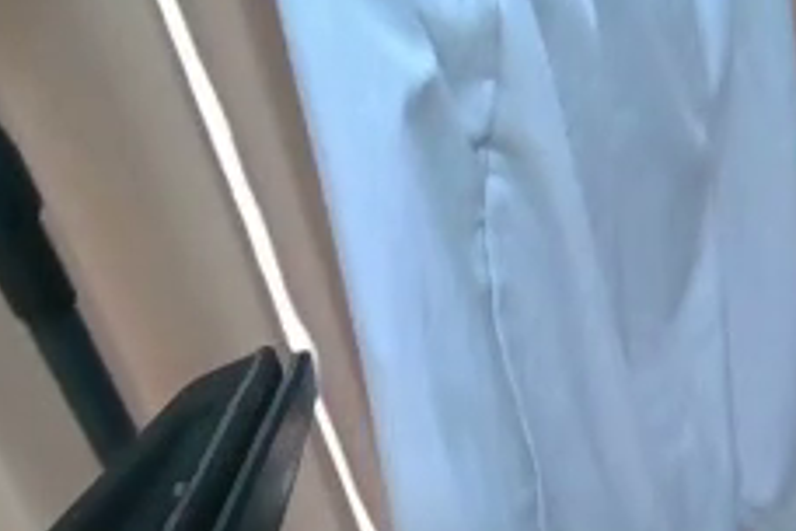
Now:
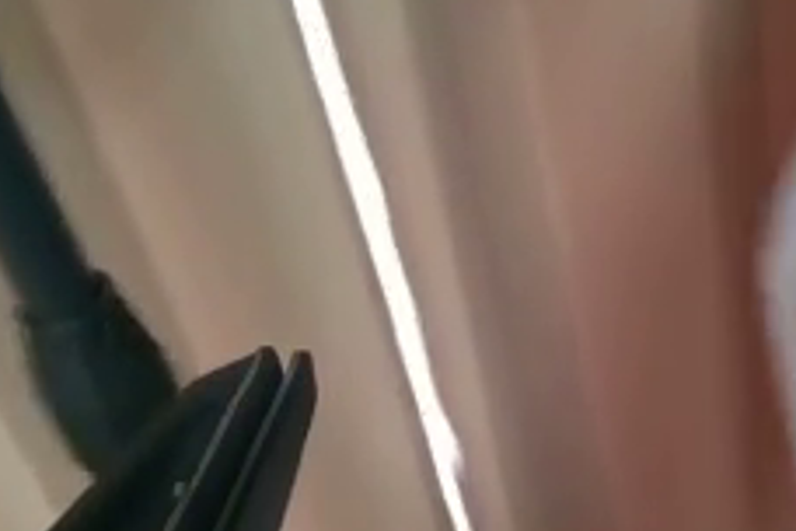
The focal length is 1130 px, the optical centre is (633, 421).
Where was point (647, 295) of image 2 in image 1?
hidden
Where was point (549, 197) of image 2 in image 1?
hidden
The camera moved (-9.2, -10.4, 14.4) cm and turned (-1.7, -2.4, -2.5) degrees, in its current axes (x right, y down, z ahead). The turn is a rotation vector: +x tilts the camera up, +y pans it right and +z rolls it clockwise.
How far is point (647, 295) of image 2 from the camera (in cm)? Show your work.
Same point in image 1: hidden, so can't triangulate
Estimated depth ≈ 73.6 cm
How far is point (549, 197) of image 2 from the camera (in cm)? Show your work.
Same point in image 1: hidden, so can't triangulate
Estimated depth ≈ 66.0 cm
